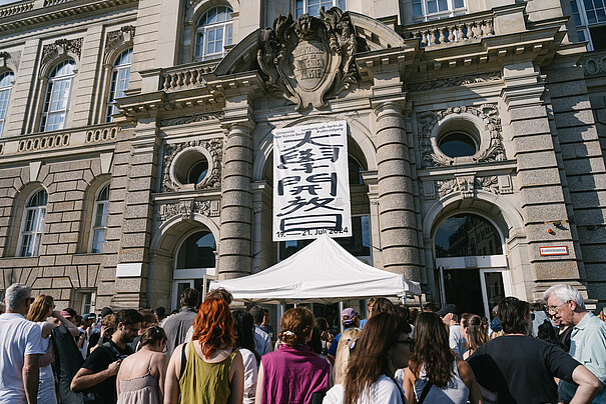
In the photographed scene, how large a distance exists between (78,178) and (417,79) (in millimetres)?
14758

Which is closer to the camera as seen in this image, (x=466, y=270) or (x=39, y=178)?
(x=466, y=270)

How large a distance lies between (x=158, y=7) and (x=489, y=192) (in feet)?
51.1

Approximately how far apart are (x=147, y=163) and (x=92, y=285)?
5.69m

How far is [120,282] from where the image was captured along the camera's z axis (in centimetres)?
1384

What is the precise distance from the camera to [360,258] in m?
13.3

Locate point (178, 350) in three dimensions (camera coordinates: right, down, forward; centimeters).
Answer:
(-108, 129, 346)

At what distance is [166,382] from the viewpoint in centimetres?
339

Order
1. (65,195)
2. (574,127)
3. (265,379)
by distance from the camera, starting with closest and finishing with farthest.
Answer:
(265,379)
(574,127)
(65,195)

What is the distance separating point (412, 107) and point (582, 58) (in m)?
5.83

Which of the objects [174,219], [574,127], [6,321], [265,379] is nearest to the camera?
[265,379]

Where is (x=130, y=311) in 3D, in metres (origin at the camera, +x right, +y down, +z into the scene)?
(-1.87, 1.19, 4.32)

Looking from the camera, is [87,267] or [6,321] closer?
[6,321]

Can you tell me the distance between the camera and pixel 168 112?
1530 centimetres

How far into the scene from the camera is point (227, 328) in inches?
134

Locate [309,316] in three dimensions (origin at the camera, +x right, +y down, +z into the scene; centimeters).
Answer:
(5, 105, 363)

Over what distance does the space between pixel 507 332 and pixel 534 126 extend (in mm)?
9850

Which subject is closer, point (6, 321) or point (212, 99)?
point (6, 321)

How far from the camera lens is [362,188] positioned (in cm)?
1422

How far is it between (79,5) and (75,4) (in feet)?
0.94

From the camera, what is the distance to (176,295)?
14.7 meters

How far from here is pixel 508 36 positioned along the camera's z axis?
467 inches

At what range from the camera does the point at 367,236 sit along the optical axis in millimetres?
13609
